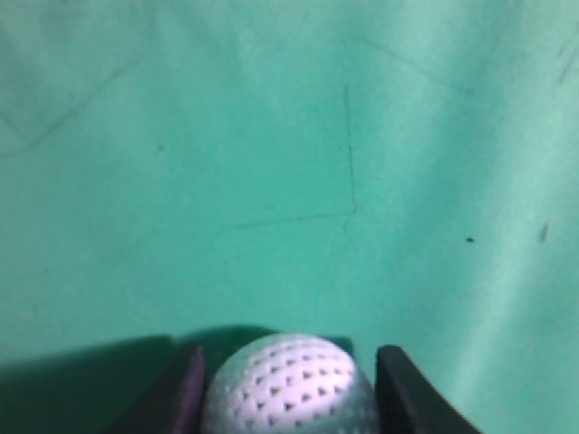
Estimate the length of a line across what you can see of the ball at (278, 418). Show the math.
Real span ~ 3.4 cm
Opposite edges: (204, 418), (378, 418)
Span in the image = 378 - 204 = 174 px
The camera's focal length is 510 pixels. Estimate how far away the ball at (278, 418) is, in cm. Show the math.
Depth = focal length * real span / span in the image = 510 * 3.4 / 174 = 10.0 cm
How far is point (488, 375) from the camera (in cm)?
14.5
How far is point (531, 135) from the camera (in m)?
0.130
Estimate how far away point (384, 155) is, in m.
0.128
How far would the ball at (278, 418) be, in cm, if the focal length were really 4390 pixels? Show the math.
Depth = focal length * real span / span in the image = 4390 * 3.4 / 174 = 85.8 cm
